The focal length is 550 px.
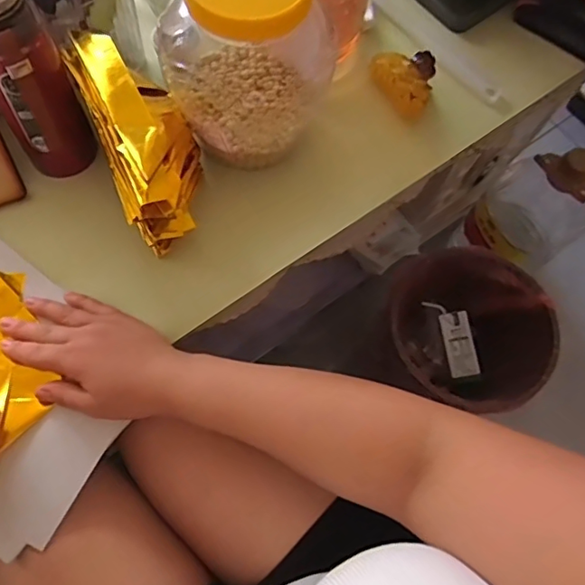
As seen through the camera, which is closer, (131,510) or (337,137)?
(131,510)

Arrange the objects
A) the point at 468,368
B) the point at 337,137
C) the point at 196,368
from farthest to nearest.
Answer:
the point at 468,368 → the point at 337,137 → the point at 196,368

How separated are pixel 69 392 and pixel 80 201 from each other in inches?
7.83

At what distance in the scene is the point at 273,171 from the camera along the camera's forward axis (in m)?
0.553

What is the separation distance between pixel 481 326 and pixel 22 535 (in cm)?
65.4

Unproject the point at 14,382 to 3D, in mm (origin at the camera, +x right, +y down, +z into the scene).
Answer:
(-240, 78, 458)

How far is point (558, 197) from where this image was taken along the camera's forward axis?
82.7 centimetres

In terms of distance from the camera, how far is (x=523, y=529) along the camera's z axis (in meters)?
0.287

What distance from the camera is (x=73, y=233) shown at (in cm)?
51.9

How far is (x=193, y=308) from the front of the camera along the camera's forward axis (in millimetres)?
530

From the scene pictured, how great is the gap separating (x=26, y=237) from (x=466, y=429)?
0.421m

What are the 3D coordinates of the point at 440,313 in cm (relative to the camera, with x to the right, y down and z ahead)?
(22.3, 3.1, 84.7)

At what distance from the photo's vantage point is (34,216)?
520mm

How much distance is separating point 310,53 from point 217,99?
0.105m

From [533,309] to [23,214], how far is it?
660 millimetres

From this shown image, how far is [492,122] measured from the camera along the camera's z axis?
59.8 centimetres

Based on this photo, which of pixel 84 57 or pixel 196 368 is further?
pixel 84 57

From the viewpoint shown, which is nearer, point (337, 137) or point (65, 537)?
point (65, 537)

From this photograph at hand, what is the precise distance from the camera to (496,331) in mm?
817

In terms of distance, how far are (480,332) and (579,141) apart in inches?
27.86

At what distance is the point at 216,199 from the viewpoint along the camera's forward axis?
0.543 m

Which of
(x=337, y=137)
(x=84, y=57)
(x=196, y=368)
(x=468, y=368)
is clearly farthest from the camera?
(x=468, y=368)

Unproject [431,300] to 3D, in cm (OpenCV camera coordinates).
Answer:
(21.4, 1.2, 86.5)
